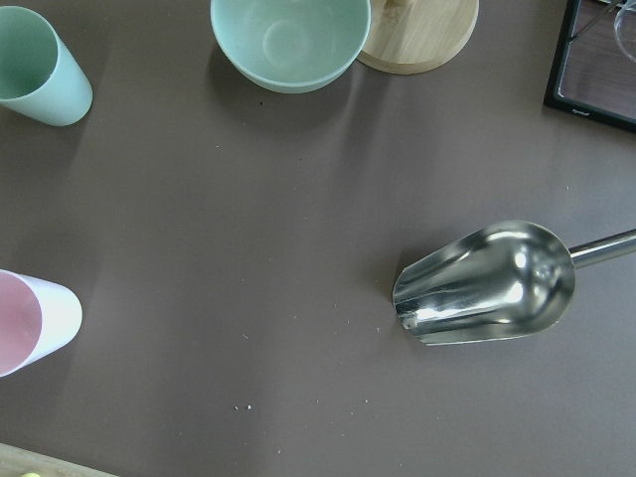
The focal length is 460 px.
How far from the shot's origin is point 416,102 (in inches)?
17.36

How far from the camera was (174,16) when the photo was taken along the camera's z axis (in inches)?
17.34

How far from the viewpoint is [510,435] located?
0.409 metres

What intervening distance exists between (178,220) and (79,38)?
0.657ft

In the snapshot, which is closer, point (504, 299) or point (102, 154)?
point (504, 299)

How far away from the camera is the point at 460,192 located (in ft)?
1.419

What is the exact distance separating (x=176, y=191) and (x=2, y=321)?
18.0 centimetres

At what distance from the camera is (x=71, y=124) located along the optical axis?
16.66 inches

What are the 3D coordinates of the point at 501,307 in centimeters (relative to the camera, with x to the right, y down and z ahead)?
(15.7, 6.1, 39.6)

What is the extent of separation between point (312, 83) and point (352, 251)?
0.150 m

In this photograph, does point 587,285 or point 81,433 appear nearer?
point 81,433

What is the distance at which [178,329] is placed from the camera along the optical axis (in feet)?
1.332

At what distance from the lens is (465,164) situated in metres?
0.436

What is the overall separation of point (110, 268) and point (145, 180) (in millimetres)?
85

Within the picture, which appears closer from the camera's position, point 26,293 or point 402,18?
point 26,293

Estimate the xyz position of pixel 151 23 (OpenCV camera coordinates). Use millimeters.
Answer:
(-160, -204, 438)

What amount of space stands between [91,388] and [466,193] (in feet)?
1.241

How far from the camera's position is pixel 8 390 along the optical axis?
393mm

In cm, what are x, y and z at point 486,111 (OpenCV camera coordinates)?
(16.1, -12.1, 44.3)

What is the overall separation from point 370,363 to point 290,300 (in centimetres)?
9.0

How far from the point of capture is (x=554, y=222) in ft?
1.424
